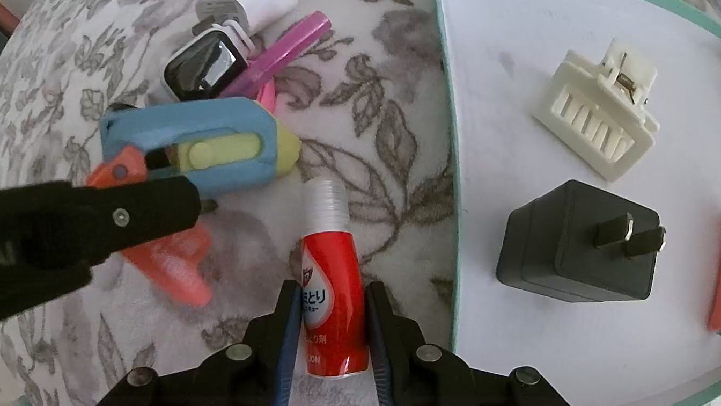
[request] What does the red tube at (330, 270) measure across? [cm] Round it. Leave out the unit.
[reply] 2
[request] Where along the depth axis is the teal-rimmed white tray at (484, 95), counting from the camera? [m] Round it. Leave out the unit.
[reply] 0.13
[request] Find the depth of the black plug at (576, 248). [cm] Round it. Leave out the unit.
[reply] 7
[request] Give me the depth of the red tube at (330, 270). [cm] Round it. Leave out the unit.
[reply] 11
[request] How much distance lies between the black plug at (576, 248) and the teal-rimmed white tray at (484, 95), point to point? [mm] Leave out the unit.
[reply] 89
